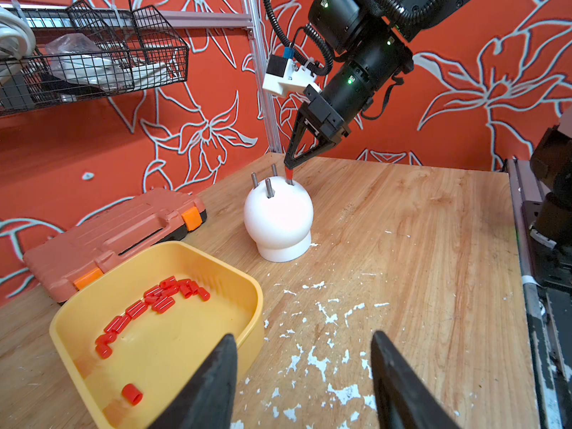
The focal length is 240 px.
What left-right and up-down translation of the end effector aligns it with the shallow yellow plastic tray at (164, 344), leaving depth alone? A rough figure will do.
17 cm left, 20 cm down
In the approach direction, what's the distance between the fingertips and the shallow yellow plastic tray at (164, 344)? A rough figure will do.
14 cm
